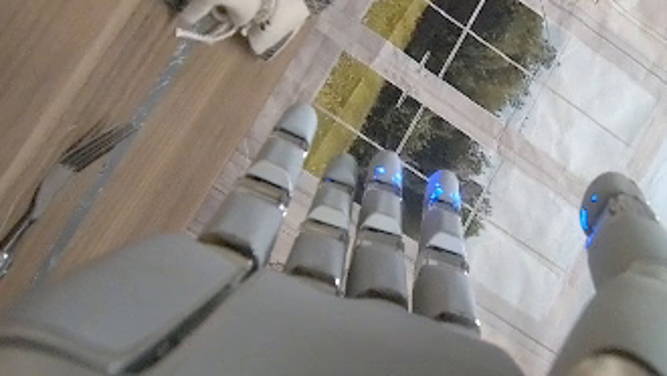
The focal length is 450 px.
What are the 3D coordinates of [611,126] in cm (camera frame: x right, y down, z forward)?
(40.0, -8.3, 58.0)

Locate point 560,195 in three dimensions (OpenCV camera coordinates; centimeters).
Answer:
(32.4, 0.9, 58.6)

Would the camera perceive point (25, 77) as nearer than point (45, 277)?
Yes

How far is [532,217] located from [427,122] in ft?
0.635

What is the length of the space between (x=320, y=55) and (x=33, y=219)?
387 mm

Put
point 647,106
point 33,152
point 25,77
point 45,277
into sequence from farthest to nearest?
point 647,106 → point 45,277 → point 33,152 → point 25,77

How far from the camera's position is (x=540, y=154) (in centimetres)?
58.8

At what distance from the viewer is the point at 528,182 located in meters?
0.590

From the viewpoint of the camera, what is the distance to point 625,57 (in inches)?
22.74

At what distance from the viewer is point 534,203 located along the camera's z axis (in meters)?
0.589

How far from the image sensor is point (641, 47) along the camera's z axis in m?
0.575

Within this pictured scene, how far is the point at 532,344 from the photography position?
0.591 metres

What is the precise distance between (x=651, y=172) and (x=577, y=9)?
246 millimetres

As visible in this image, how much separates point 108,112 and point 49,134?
0.138 ft

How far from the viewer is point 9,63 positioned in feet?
0.755

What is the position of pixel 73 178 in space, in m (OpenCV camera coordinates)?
(-0.159, -0.005, 0.327)

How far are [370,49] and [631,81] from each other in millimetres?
378

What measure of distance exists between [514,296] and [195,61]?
0.477 m

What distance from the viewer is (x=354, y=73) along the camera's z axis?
0.608 meters

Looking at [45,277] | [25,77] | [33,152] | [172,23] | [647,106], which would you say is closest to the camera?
[25,77]

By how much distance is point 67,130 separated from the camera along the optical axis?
29.3cm

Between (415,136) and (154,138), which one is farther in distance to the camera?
(415,136)

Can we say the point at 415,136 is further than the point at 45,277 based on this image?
Yes
